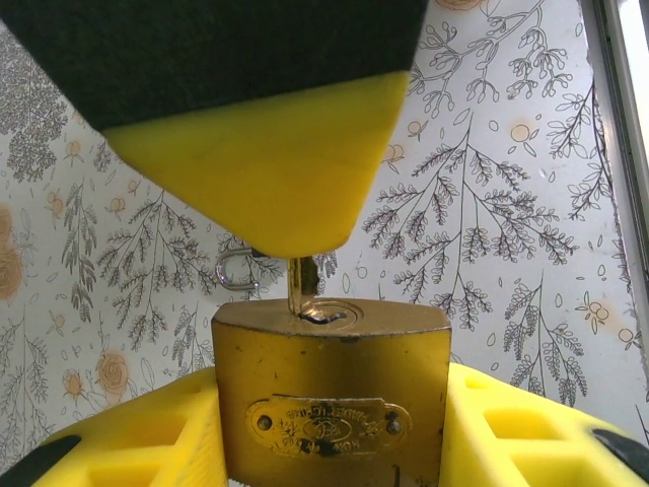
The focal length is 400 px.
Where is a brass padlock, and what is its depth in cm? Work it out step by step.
Pixel: (330, 391)
Endpoints: (219, 392), (446, 392)
Size in the image = 446 - 219 = 227 px
True size: about 4.5 cm
Depth = focal length * true size / size in the image = 400 * 4.5 / 227 = 7.9 cm
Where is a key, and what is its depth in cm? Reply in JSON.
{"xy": [302, 289], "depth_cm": 8.2}
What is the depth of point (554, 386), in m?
0.187
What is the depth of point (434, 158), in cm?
21.6
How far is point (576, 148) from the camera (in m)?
0.194
